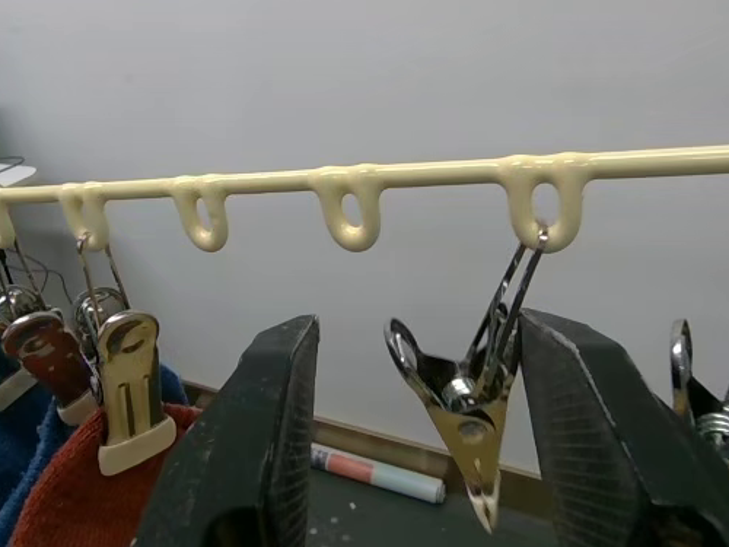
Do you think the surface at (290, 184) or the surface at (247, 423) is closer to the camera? It looks like the surface at (247, 423) is nearer.
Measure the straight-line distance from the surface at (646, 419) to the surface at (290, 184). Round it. Around 8 cm, point to point.
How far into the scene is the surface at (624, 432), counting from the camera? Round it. 7 cm or so.
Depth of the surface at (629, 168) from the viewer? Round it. Estimated at 10 cm.
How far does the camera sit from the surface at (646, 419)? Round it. About 7 cm.
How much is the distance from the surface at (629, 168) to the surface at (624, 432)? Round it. 5 cm or so.
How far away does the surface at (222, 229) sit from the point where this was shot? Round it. Approximately 13 cm.
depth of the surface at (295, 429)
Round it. Close to 8 cm.
